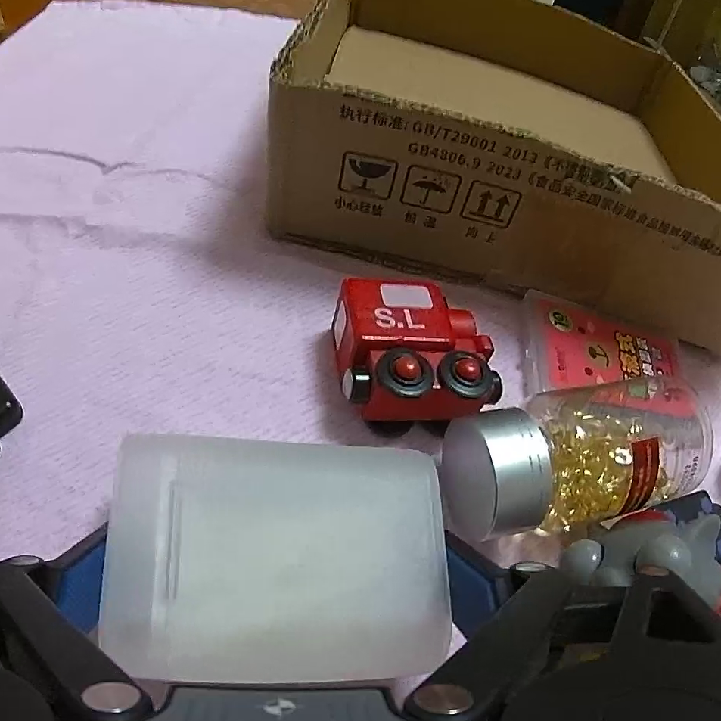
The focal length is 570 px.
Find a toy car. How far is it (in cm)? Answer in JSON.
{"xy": [413, 358], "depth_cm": 17.0}
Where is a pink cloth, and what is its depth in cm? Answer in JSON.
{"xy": [77, 194], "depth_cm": 23.7}
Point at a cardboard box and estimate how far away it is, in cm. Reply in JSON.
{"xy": [455, 128], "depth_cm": 16.8}
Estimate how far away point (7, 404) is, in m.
0.172
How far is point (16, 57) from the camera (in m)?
0.309
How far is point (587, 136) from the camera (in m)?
0.297
